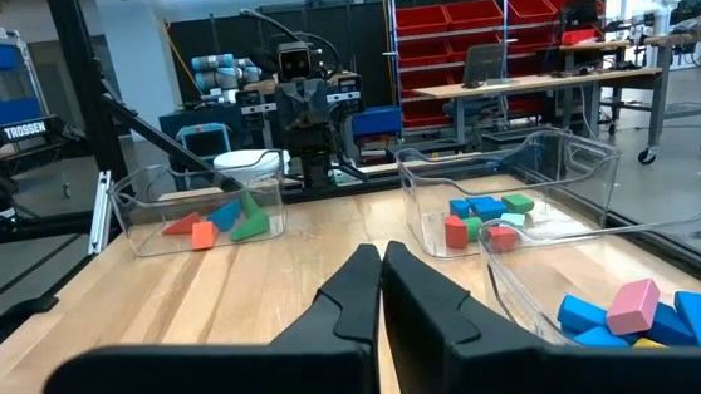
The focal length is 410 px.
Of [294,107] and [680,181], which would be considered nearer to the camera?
[294,107]

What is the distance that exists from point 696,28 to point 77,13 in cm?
383.8

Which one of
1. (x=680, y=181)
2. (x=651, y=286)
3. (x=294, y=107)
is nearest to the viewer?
(x=651, y=286)

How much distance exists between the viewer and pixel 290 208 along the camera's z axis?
735 millimetres

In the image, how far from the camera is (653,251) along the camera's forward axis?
46.0cm

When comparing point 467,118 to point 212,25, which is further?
point 212,25

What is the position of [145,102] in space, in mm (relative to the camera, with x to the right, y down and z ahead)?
(-2433, -1123, 4740)

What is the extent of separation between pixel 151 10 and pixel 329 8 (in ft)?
6.786

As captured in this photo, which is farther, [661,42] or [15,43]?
[15,43]

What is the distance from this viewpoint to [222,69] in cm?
252.3

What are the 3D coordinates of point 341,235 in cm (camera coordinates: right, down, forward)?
(-1.4, 5.6, 60.4)

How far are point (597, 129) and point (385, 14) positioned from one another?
2.165m

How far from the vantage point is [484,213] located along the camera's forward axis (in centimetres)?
54.8

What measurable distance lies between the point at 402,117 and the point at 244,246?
3.243 metres

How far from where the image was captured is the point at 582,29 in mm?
3642

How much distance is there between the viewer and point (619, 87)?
126.97 inches

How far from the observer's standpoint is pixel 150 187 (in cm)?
67.8

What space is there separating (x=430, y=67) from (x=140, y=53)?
10.822 feet

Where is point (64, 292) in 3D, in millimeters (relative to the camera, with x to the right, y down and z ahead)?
(-373, 125, 522)

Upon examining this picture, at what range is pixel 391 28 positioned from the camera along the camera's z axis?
12.266 ft

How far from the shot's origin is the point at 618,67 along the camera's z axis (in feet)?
10.576

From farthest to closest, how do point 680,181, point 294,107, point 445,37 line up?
point 445,37 > point 680,181 > point 294,107

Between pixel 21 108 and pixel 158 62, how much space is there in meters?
1.451
